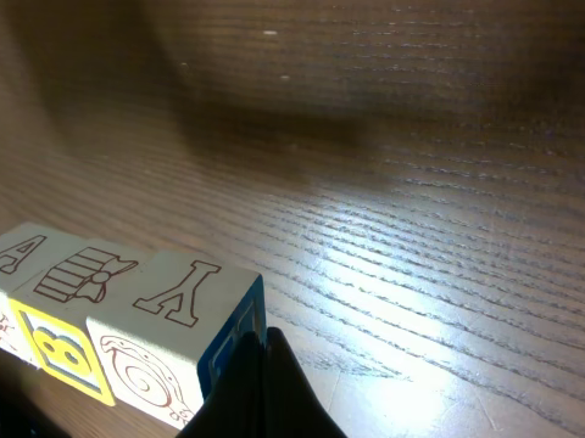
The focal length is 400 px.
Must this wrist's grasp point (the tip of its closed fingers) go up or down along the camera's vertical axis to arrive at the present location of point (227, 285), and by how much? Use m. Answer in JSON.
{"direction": "up", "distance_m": 0.018}

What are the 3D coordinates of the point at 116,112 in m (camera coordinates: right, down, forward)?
(-0.092, -0.056, 0.198)

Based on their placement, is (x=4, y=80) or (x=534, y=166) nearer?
(x=534, y=166)

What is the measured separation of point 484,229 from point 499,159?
0.024 meters

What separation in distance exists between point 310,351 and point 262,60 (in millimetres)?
129

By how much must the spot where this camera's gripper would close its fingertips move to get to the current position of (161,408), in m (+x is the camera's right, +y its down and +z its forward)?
(-0.021, 0.010, -0.004)

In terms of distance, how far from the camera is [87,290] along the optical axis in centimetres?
9.7

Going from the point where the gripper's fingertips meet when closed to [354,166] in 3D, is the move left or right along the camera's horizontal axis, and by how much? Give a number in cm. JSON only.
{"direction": "right", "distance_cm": 3.3}

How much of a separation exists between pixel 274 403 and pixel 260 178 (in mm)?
120

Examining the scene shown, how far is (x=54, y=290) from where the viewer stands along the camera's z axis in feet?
0.321

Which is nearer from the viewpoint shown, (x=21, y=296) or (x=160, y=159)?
(x=21, y=296)

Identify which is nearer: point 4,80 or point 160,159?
point 160,159

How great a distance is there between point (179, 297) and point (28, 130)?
0.701 ft

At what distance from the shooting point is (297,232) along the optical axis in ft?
0.561

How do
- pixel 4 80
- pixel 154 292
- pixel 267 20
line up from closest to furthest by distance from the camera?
pixel 154 292 → pixel 267 20 → pixel 4 80

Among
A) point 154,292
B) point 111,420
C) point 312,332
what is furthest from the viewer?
point 111,420

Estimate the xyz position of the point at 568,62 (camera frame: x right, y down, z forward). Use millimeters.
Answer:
(78, -44, 120)

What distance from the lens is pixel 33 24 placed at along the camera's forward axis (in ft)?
0.684

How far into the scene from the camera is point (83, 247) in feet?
0.372

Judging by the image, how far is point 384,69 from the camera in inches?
5.50

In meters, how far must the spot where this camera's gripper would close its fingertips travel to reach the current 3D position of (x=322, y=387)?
0.105

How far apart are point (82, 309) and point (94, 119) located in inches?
5.92

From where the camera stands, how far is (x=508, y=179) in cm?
13.3

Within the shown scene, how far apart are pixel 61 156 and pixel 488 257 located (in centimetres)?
22.9

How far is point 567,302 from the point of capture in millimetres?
136

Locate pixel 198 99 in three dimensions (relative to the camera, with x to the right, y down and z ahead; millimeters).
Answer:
(-43, -54, 175)

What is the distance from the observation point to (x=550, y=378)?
0.144 meters
